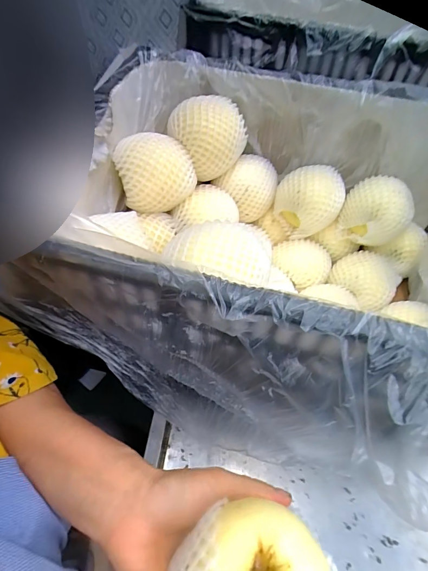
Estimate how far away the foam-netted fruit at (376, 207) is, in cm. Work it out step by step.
Edges: (339, 212), (414, 212)
Real size: about 10.1 cm
Size in the image = 414 - 339 = 75 px
Focal length: about 330 px
Depth = focal length * real size / size in the image = 330 * 10.1 / 75 = 44.4 cm
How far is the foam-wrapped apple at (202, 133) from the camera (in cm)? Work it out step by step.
Edges: (183, 100), (228, 169)
Real size: about 10.6 cm
Size in the image = sqrt((228 - 183)^2 + (169 - 100)^2) = 82 px
Depth = focal length * real size / size in the image = 330 * 10.6 / 82 = 42.7 cm
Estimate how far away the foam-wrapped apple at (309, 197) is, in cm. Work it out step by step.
Edges: (306, 165), (306, 238)
Real size: about 10.1 cm
Size in the image = 238 - 165 = 73 px
Depth = focal length * real size / size in the image = 330 * 10.1 / 73 = 45.7 cm
